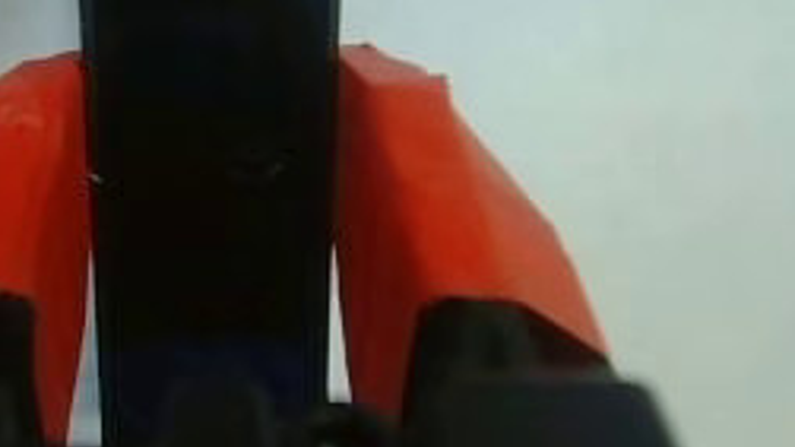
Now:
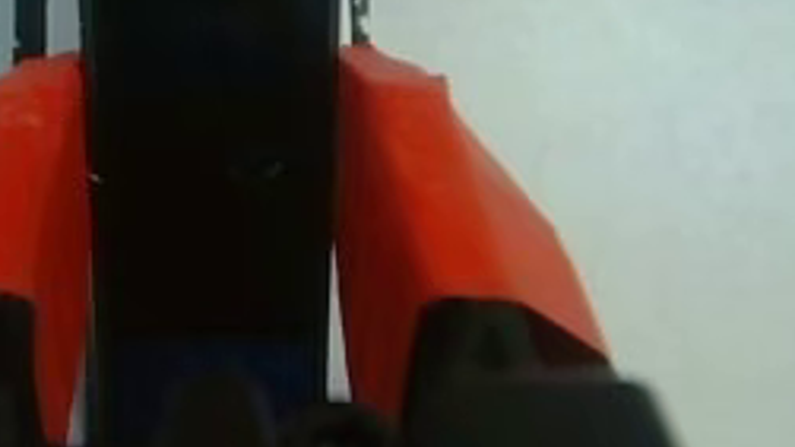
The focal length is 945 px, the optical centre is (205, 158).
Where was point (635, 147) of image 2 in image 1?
hidden
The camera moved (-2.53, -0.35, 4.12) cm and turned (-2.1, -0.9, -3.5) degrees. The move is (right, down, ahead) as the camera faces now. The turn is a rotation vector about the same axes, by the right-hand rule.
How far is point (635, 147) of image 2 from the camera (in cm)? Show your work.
Match in image 1: hidden, so can't triangulate
Depth by eye ≈ 15.3 cm
